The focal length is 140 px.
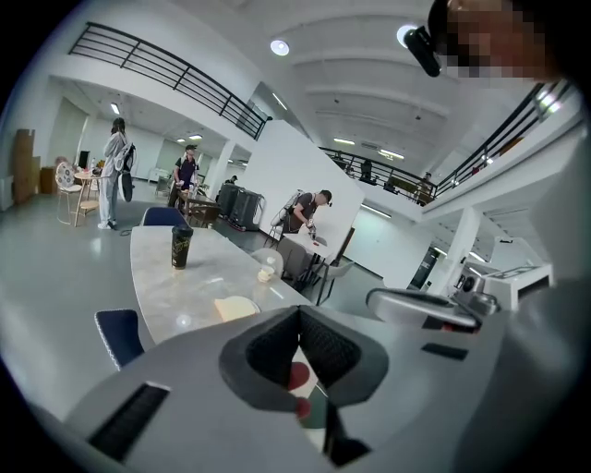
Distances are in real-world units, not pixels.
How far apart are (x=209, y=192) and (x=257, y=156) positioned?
1.88m

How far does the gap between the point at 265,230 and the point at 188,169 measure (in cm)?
234.5

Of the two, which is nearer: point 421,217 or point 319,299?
point 319,299

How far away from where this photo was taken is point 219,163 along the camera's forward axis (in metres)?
3.60

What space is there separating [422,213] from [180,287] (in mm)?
5166

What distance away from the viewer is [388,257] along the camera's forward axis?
430.8cm

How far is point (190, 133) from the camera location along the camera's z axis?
327.9 centimetres

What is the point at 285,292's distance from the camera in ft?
2.37

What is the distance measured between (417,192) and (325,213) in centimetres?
336.0

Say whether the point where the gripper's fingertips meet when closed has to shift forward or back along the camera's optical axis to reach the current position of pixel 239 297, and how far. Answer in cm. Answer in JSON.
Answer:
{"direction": "forward", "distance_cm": 42.2}

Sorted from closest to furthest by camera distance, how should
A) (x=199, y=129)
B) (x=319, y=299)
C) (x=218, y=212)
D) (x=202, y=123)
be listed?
(x=319, y=299)
(x=218, y=212)
(x=202, y=123)
(x=199, y=129)

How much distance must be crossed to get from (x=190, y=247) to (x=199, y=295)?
388 millimetres

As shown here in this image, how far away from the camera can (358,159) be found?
14.604ft

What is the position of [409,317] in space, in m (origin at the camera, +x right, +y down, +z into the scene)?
(0.094, 0.066, 0.087)

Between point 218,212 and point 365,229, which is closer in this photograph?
point 218,212

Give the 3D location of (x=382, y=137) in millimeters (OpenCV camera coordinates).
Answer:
(3728, -4313, 4659)

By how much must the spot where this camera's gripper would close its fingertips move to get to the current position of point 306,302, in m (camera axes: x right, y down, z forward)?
(0.047, 0.295, 0.594)

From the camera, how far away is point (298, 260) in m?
1.54

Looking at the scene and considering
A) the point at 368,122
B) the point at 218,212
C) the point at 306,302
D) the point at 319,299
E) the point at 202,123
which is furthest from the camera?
the point at 368,122

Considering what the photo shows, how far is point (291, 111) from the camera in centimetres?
438.7

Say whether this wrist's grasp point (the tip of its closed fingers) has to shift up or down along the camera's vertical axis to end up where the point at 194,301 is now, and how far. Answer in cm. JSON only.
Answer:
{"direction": "down", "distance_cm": 17.6}

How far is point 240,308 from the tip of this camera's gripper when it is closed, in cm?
48.4

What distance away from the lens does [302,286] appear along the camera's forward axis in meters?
2.10

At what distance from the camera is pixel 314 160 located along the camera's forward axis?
10.547ft

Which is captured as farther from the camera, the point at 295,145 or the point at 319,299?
the point at 295,145

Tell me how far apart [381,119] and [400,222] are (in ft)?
13.17

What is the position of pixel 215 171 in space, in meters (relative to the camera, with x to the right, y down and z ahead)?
(-2.442, -2.016, 3.682)
